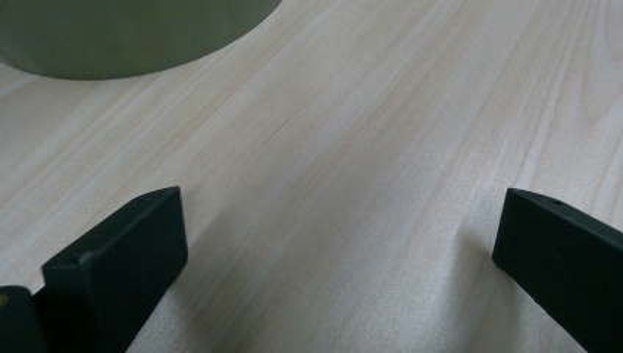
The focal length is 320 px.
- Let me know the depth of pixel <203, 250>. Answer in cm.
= 9.9
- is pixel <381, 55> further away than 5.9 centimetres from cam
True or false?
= true
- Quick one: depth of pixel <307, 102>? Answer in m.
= 0.125
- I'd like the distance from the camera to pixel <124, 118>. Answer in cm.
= 12.2
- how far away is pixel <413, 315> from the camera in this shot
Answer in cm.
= 9.1
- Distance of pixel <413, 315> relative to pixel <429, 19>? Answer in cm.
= 12.8
